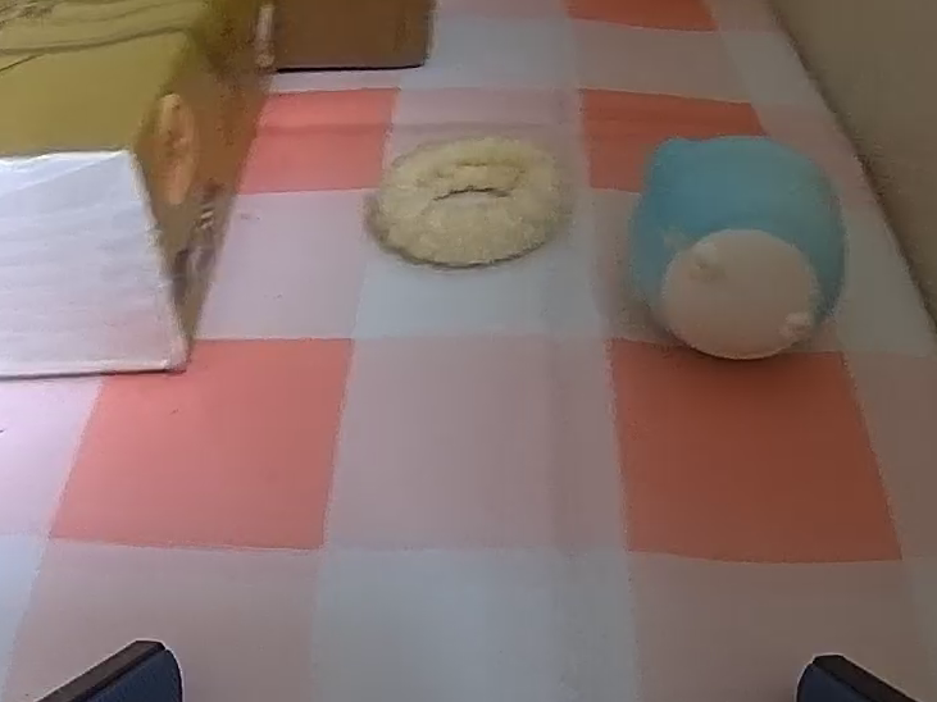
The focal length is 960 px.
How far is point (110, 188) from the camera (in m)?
0.162
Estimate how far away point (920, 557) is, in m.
0.174
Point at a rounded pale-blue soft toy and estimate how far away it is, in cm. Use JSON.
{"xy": [735, 250], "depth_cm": 17.9}
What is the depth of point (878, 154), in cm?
26.2
